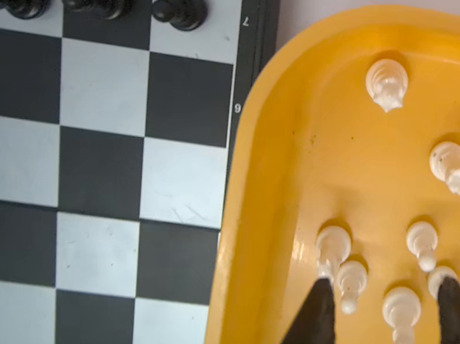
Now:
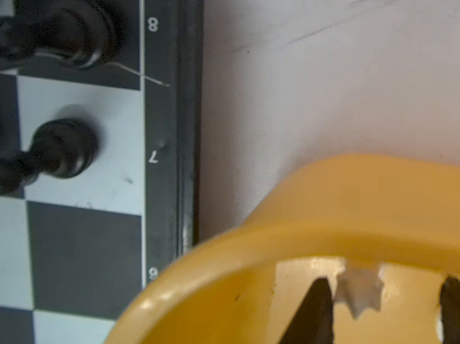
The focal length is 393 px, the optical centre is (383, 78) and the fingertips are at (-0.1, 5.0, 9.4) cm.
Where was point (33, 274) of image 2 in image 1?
[148, 108]
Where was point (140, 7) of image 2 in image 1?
out of view
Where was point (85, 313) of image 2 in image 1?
[184, 140]
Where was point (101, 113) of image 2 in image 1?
out of view
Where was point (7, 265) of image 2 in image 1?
[128, 101]
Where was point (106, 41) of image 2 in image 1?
out of view
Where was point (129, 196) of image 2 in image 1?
[226, 50]
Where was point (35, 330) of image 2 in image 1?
[144, 153]
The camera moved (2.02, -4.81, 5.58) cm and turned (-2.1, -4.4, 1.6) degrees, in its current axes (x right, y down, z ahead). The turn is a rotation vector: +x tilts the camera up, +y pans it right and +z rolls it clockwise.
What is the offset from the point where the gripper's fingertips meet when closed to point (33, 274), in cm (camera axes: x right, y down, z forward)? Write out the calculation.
In image 1: (148, 108)
Lens distortion: small
With the camera's turn undone = (148, 108) rotated by (2.1, 4.4, -1.6) degrees = (188, 98)
Parallax in y = 98 − 274 = -176 px
Pixels from centre = 98 − 78 = 20 px
Depth = (focal length × move down − pixels from centre × move ahead) ÷ parallax = (393 × (-4.81) − 20 × 5.58) ÷ (-176) = (-1890.33 − 111.6) ÷ (-176) = -2001.93 ÷ (-176) = 11.4 cm
Right of the camera ≈ -10.2 cm
Down from the camera ≈ 5.4 cm
Offset = (right, down, depth) − fingertips = (-10.2, 5.4, 11.4) − (-0.1, 5.0, 9.4) = (-10.1, 0.4, 2.0) cm
Between the fingers? no
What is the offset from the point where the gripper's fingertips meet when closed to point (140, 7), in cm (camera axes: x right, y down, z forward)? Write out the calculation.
In image 1: out of view, so can't triangulate
Depth by eye ≈ 10.4 cm
Right of the camera ≈ -6.4 cm
Down from the camera ≈ -1.7 cm
Offset = (right, down, depth) − fingertips = (-6.4, -1.7, 10.4) − (-0.1, 5.0, 9.4) = (-6.3, -6.7, 1.0) cm
Between the fingers? no
